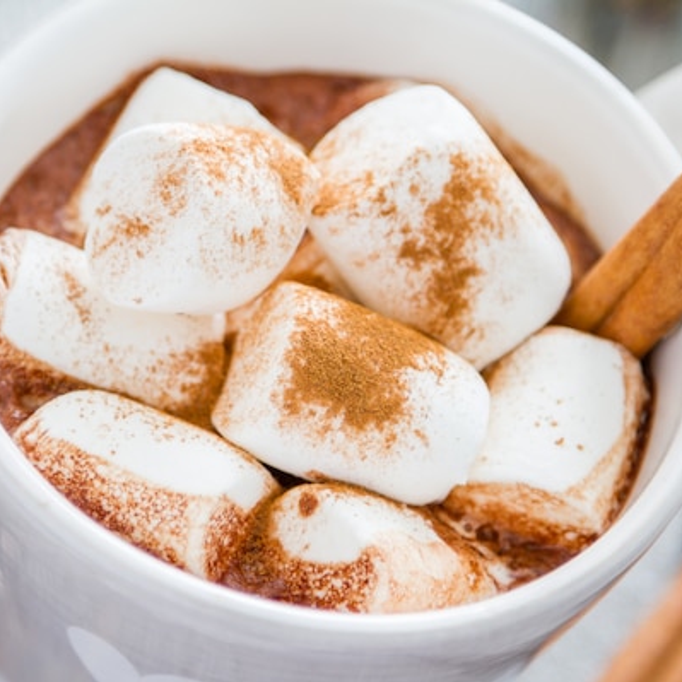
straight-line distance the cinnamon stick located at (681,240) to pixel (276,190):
4 centimeters
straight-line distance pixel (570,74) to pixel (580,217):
2 centimeters
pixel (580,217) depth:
24 centimeters
